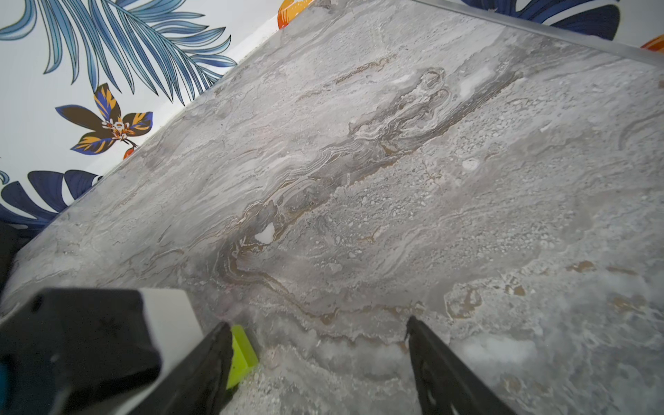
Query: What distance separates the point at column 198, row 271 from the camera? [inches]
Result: approx. 9 in
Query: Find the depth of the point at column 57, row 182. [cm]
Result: approx. 43 cm
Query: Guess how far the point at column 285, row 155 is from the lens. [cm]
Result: approx. 26 cm
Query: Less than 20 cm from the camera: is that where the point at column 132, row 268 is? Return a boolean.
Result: false
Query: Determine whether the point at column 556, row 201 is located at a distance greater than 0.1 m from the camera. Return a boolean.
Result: true
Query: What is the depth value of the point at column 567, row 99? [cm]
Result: approx. 17 cm
